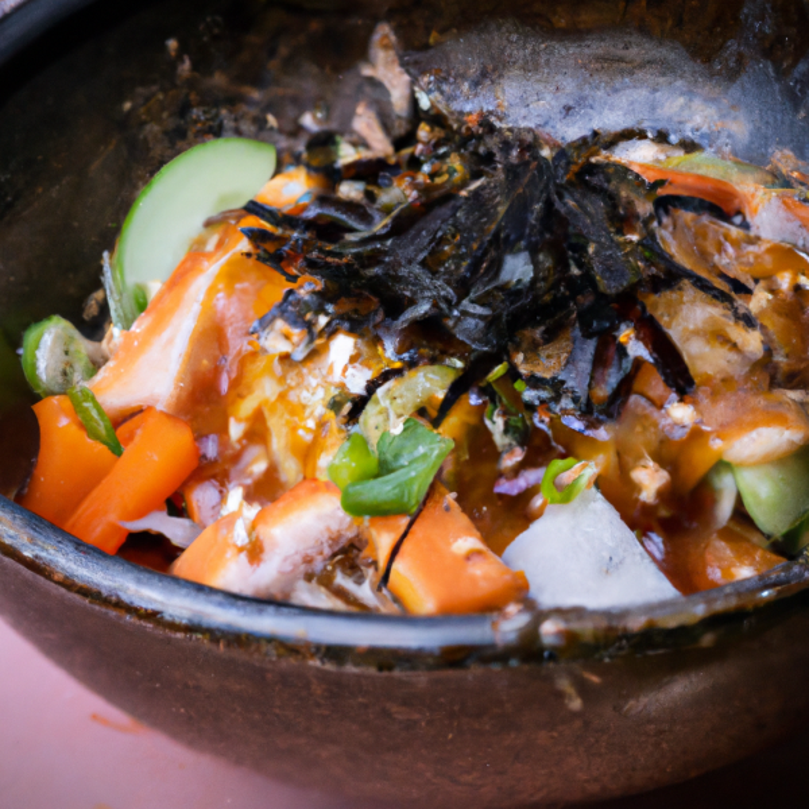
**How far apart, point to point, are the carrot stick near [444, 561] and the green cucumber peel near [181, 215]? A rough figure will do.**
About 0.10 metres

